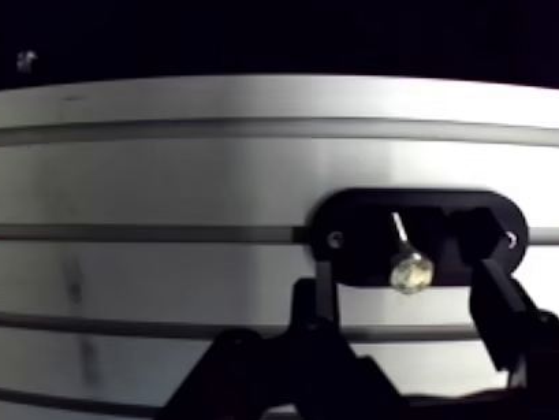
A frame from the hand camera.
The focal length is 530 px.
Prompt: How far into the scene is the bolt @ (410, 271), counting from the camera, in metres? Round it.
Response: Looks like 0.19m.

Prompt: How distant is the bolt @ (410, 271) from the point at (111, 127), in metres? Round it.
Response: Around 0.16m.

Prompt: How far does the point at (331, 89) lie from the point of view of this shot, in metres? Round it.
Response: That's 0.23m.

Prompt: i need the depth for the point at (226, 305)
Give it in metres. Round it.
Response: Close to 0.25m.

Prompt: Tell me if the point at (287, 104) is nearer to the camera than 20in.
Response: yes

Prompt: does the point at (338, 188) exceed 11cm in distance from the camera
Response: yes

